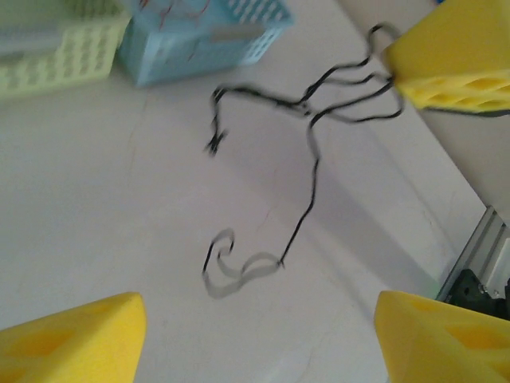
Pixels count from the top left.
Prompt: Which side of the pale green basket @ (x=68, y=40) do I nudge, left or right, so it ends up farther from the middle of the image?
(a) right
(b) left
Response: a

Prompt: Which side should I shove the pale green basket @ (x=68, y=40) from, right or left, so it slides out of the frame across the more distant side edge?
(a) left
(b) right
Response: a

